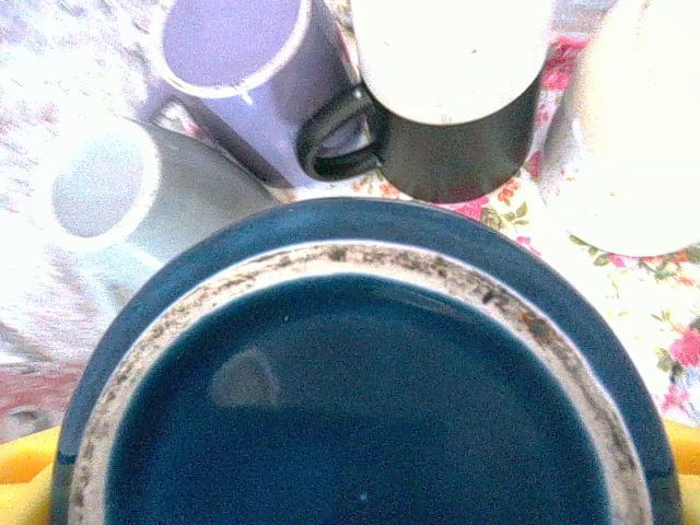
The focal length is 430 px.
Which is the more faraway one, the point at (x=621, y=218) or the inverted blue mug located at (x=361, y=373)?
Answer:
the point at (x=621, y=218)
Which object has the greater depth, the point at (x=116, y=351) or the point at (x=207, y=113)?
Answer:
the point at (x=207, y=113)
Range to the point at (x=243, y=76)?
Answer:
17.2 cm
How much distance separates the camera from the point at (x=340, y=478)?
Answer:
6.7 cm
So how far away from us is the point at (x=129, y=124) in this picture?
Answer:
15.8 cm
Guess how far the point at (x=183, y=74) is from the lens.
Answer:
17.9 cm
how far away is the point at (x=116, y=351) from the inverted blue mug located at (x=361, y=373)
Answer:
3.8 cm
